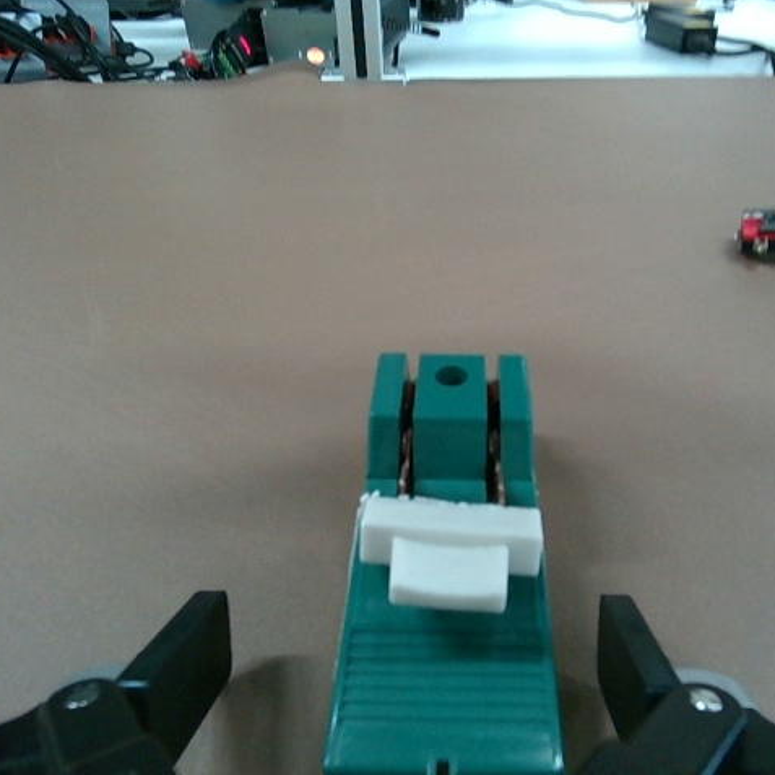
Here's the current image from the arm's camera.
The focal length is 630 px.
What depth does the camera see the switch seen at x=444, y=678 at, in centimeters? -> 12.0 cm
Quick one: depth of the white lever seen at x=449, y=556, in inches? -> 4.9 in
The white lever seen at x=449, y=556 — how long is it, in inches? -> 1.5 in
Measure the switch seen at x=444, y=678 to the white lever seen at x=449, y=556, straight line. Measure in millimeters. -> 23 mm
